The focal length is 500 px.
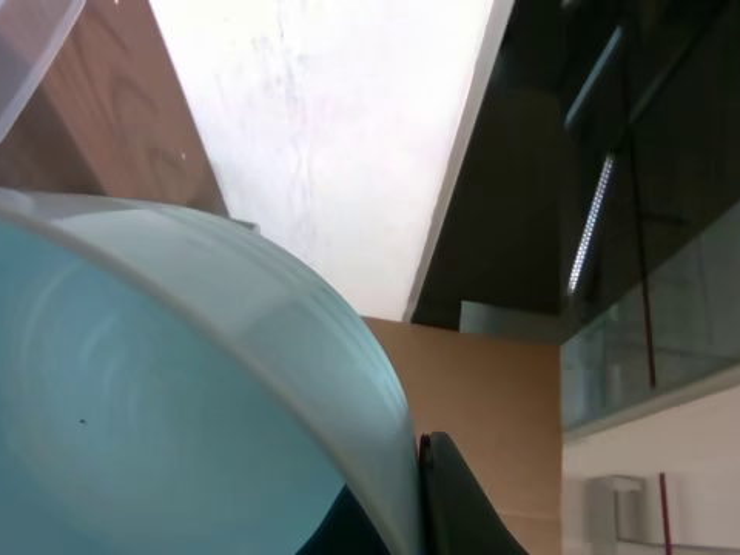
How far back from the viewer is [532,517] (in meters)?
1.079

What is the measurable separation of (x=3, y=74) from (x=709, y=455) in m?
2.677

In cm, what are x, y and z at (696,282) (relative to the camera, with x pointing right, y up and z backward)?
(77.4, -1.3, -112.2)

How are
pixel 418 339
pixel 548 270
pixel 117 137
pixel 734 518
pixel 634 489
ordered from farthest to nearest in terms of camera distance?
pixel 634 489, pixel 734 518, pixel 418 339, pixel 548 270, pixel 117 137

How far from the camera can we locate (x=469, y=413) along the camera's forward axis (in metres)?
1.171

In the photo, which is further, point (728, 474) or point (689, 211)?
point (728, 474)

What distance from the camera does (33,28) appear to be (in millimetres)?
281

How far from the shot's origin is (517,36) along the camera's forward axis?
603mm

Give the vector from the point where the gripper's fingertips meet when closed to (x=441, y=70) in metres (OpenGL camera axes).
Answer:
(0.075, 0.269, -0.468)

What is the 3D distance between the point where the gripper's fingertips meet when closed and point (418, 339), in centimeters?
116.0

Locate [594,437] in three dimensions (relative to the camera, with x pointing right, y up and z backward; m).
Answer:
(1.005, -0.715, -2.158)

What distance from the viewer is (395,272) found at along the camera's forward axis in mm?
1025

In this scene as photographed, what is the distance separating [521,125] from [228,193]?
0.482m

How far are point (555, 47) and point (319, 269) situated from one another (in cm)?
61.5

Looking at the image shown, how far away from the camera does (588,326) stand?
53.27 inches

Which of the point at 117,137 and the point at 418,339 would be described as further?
the point at 418,339

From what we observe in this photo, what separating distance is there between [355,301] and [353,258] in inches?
8.31

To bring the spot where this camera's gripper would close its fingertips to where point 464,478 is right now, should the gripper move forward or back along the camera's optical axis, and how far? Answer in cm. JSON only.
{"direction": "back", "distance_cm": 2.4}

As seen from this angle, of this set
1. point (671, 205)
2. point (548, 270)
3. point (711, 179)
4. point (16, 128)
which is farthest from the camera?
point (548, 270)

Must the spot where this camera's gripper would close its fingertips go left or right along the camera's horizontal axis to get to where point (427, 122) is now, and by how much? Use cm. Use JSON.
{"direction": "right", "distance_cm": 6.8}

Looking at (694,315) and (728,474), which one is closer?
(694,315)

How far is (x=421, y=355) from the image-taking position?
1.227 m

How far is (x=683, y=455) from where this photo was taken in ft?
7.324

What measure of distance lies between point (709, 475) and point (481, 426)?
2208mm

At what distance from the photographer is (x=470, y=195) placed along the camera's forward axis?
2.878ft

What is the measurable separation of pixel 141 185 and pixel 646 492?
11.840ft

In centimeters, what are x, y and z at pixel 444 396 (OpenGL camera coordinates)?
(18.0, -28.5, -118.5)
